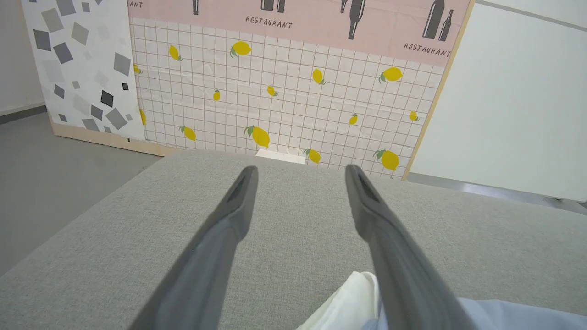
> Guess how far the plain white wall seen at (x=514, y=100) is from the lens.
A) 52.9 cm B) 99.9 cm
B
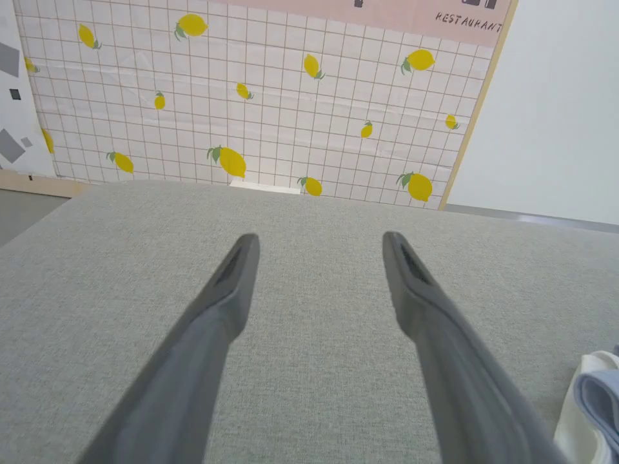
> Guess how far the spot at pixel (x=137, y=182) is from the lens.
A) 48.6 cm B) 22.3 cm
A
